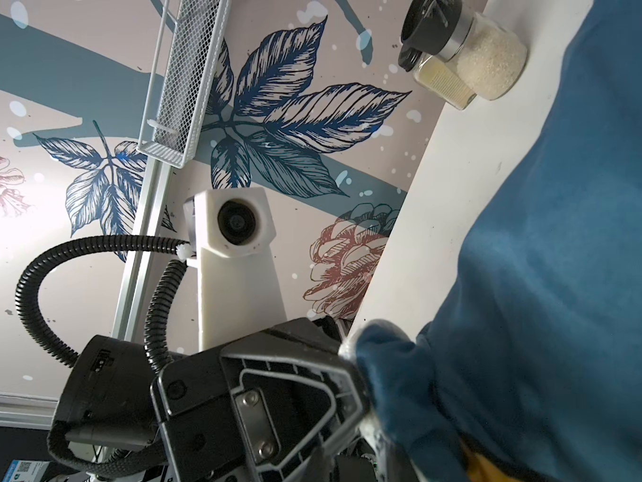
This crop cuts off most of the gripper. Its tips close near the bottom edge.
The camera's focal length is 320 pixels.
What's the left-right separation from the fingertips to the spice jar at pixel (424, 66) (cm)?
Probably 7.9 cm right.
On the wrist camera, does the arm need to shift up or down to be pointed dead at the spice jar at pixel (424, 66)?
Should be up.
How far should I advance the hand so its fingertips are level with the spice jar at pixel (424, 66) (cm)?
39.5 cm in the pointing direction.
